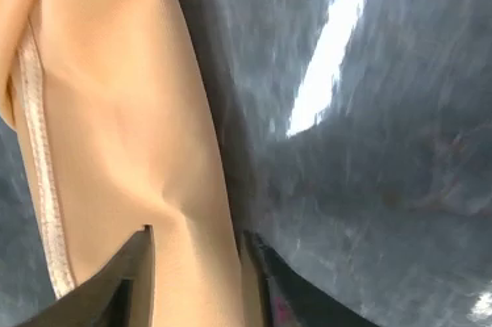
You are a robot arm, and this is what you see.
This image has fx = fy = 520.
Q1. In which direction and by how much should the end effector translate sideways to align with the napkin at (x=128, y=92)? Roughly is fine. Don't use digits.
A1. Left by twenty-one millimetres

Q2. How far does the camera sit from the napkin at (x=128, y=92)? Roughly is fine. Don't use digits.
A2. One hundred fifty-nine millimetres

